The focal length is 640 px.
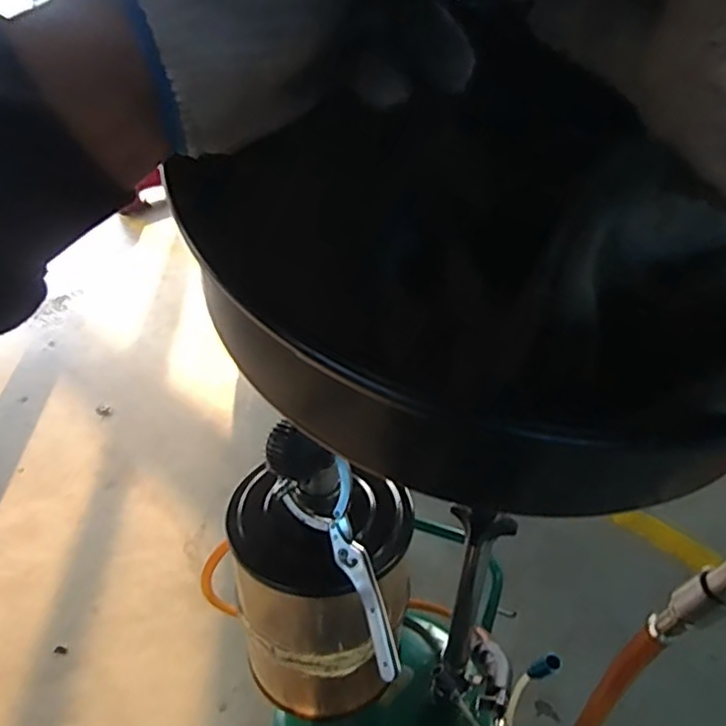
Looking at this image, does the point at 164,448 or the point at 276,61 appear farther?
the point at 164,448

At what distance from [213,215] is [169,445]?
8.012 ft

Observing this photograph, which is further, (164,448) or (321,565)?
(164,448)

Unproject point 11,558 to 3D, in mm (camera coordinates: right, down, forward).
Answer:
(-1304, 728, 2339)

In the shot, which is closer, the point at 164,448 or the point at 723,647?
the point at 723,647

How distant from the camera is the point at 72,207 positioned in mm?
256

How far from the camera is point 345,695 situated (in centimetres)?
86.3

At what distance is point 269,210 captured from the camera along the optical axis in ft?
1.45

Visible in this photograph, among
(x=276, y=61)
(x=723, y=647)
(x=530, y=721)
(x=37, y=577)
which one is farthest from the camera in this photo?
(x=37, y=577)

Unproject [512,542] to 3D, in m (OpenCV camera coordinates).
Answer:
(0.277, 0.335, 1.169)

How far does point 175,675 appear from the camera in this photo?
72.36 inches

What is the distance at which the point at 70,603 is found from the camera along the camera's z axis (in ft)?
6.87

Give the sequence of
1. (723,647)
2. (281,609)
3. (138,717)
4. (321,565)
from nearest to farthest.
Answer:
(321,565) → (281,609) → (138,717) → (723,647)

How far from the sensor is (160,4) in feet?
0.67

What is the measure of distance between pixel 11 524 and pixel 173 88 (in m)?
2.63

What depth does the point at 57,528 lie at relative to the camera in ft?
8.01

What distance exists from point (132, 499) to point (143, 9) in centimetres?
231.5

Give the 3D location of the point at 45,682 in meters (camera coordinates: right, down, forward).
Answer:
(-0.948, 0.955, 1.861)

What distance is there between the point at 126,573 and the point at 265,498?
158.6 cm

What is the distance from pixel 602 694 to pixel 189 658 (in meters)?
1.68

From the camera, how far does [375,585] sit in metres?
0.68

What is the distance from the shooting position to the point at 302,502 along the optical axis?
28.05 inches

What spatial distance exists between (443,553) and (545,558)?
0.642 ft
